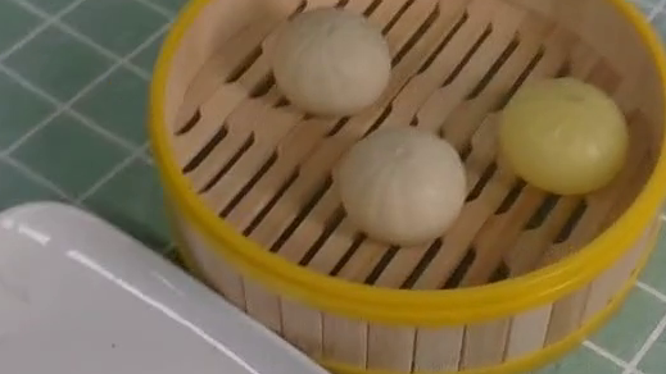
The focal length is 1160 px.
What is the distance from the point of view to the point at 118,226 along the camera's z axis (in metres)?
0.53

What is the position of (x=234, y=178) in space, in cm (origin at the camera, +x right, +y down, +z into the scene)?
(-4.3, -0.4, 51.3)

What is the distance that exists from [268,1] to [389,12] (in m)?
0.06

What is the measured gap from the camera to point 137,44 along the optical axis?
0.61 metres

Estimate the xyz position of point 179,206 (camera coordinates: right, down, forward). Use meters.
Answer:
(-0.061, 0.008, 0.468)

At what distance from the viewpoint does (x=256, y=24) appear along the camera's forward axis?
561mm

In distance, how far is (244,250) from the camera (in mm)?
444

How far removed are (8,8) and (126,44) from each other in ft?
0.23

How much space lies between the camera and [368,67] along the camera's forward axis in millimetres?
522

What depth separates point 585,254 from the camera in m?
0.44

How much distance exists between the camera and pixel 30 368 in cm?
47.7

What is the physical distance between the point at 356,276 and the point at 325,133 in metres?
0.08

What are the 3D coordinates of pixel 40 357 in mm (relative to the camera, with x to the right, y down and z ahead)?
(-120, 71, 480)

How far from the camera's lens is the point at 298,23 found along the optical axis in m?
0.53

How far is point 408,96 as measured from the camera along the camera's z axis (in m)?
0.55

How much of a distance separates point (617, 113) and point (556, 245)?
0.06m

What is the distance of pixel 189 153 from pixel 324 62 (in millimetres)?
72

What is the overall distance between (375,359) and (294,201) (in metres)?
0.09
